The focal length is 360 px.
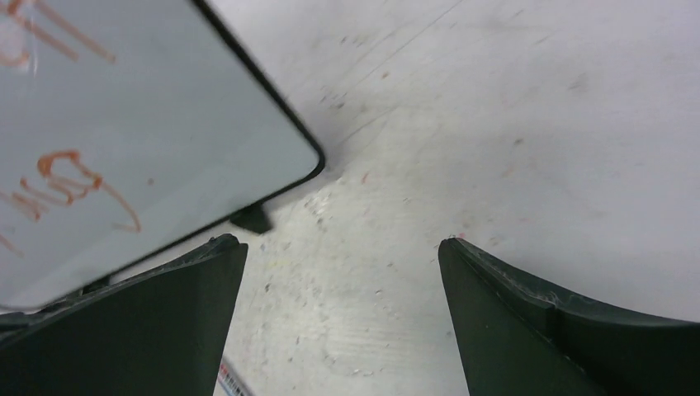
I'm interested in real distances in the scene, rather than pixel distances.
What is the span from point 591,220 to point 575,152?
4.5cm

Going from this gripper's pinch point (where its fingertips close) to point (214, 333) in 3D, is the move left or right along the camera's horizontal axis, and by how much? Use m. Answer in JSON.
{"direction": "left", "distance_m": 0.040}

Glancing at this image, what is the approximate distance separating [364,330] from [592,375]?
0.686ft

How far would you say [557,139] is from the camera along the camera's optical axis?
0.236 m

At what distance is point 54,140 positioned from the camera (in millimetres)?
177

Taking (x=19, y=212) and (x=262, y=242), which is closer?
(x=19, y=212)

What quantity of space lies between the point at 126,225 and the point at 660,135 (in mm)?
354

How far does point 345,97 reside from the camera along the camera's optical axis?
273mm

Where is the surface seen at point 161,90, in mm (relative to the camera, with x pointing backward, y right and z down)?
(-170, -89, -51)

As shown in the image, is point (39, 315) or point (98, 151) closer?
point (39, 315)

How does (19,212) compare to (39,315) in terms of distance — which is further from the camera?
(19,212)

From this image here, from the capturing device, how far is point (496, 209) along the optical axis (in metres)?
0.241

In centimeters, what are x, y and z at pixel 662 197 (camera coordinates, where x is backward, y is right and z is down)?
(-21.9, 19.5, 0.0)

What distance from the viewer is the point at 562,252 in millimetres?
229

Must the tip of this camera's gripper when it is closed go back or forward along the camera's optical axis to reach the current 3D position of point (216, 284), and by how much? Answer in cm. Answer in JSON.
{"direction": "back", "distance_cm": 3.3}

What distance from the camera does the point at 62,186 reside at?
0.202 m

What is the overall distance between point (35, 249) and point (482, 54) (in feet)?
1.106

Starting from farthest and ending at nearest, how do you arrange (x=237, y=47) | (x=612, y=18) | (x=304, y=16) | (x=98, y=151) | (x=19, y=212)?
1. (x=304, y=16)
2. (x=612, y=18)
3. (x=19, y=212)
4. (x=98, y=151)
5. (x=237, y=47)

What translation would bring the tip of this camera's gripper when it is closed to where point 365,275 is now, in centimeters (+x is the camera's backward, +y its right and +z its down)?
(-10.9, 1.6, 3.8)

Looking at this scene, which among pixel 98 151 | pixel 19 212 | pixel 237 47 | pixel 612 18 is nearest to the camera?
pixel 237 47

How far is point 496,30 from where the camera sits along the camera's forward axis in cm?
25.1

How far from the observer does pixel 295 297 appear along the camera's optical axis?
0.883ft

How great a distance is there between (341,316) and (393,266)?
0.053m

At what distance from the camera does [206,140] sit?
7.91 inches

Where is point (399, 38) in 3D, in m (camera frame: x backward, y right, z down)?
(-0.267, 0.039, -0.119)

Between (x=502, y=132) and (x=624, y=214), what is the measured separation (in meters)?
0.091

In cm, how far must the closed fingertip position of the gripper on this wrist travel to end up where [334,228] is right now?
11.8
